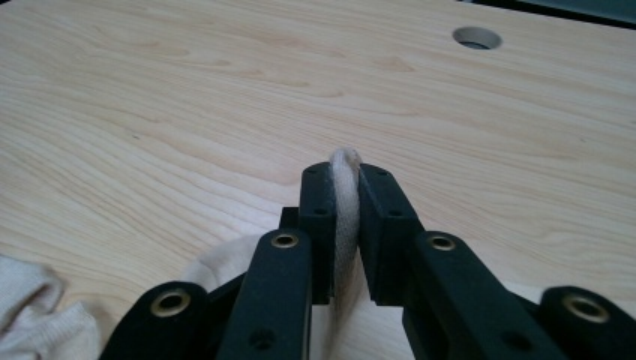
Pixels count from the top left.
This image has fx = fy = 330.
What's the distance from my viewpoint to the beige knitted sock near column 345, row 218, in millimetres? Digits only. 93
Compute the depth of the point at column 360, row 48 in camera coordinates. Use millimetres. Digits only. 328
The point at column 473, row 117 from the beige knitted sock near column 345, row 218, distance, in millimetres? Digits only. 212
